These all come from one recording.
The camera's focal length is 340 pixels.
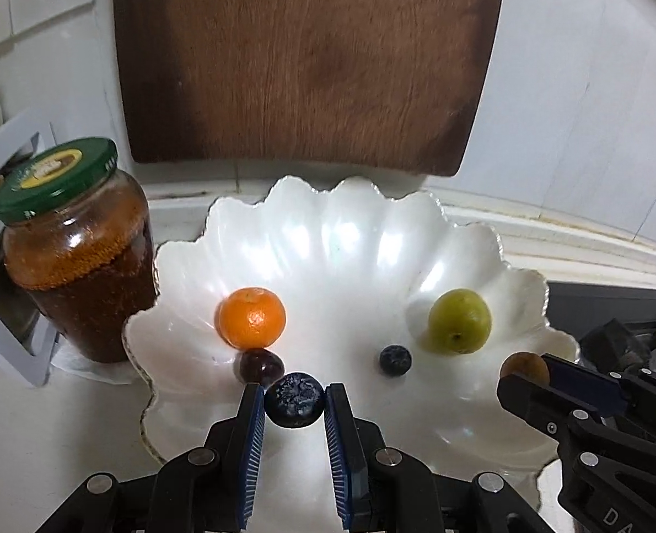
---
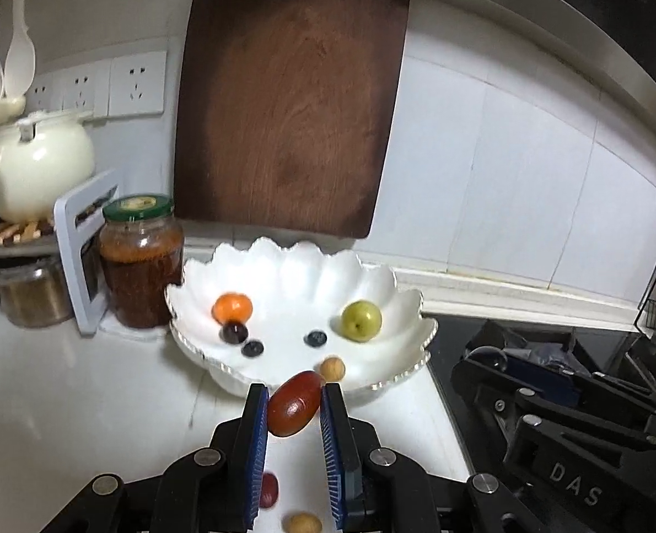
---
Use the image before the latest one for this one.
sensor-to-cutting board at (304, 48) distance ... 20 cm
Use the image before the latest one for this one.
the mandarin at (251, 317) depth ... 21 cm
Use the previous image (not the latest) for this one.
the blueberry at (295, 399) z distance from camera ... 11 cm
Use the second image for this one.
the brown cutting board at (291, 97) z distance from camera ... 38 cm
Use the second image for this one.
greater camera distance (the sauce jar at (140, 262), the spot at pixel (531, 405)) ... the sauce jar at (140, 262)
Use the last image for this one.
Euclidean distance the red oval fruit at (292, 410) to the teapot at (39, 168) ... 37 cm
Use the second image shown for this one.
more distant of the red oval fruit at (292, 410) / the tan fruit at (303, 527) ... the tan fruit
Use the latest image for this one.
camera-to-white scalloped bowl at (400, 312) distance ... 41 cm
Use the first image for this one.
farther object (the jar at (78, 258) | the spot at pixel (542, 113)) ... the spot at pixel (542, 113)
